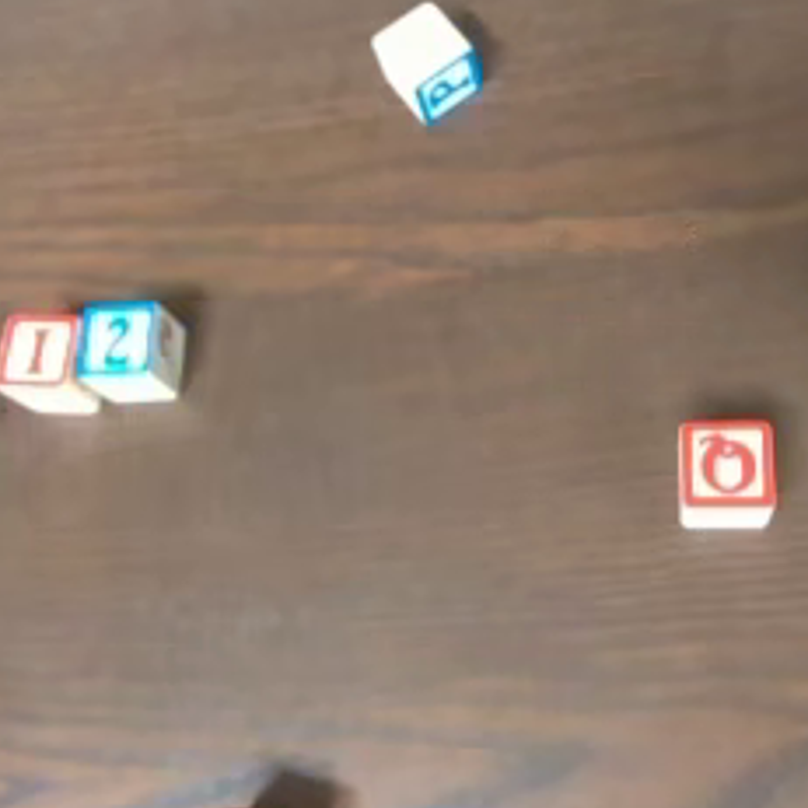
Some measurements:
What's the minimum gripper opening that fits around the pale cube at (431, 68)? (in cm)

3.5

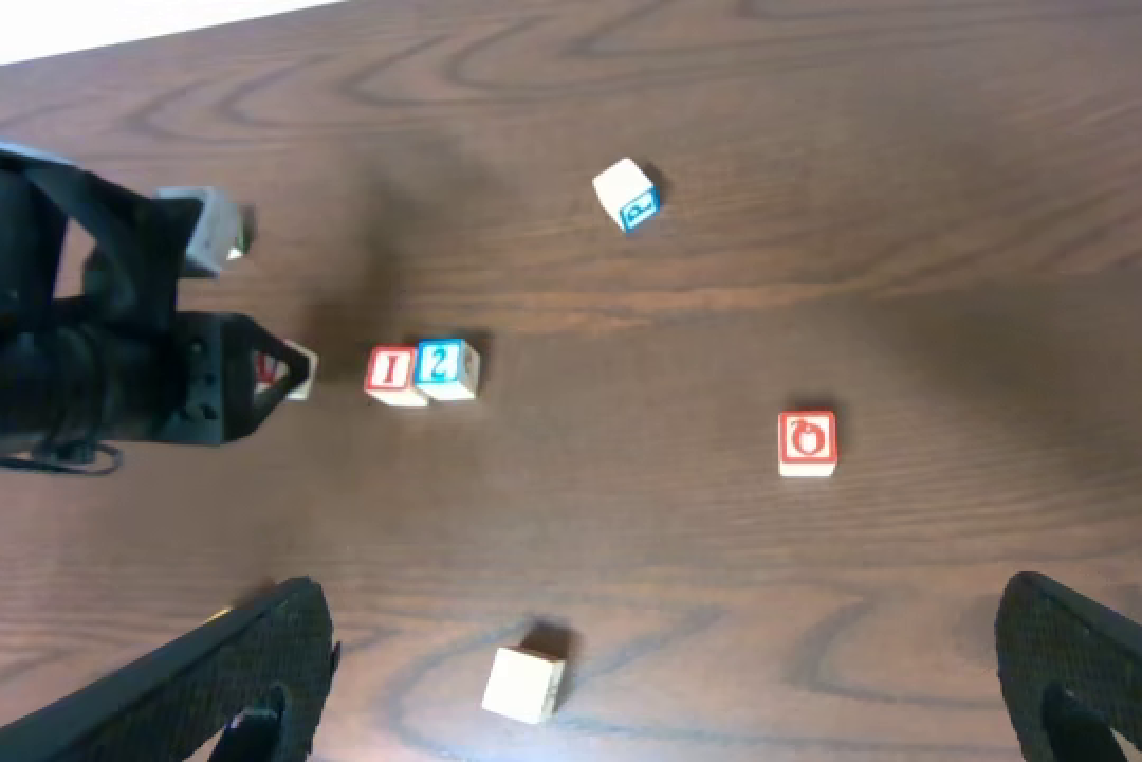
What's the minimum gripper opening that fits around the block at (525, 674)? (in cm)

3.4

